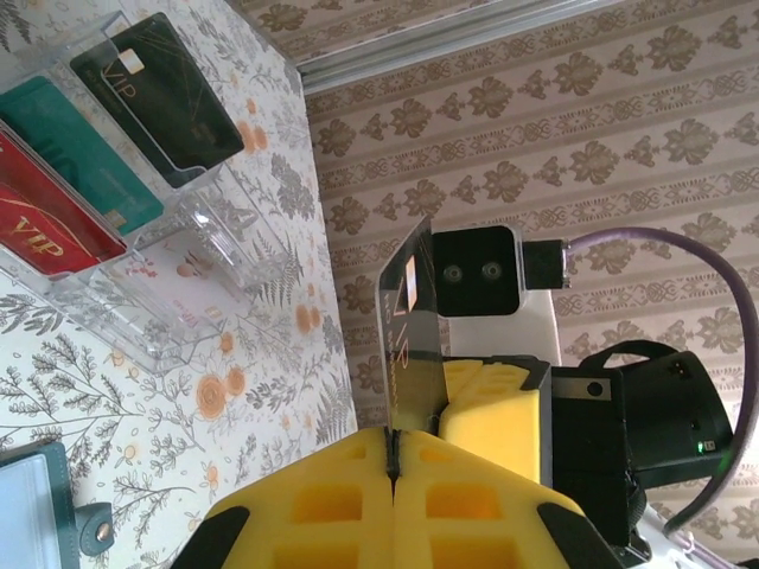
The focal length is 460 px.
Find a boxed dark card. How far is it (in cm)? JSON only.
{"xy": [160, 95], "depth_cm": 26.4}
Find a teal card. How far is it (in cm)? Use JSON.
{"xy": [77, 154], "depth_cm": 24.5}
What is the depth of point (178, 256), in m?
0.31
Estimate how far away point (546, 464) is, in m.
0.15
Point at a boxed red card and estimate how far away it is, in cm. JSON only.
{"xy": [42, 237], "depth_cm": 25.5}
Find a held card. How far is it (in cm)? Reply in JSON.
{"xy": [409, 344], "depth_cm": 9.8}
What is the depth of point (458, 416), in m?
0.13
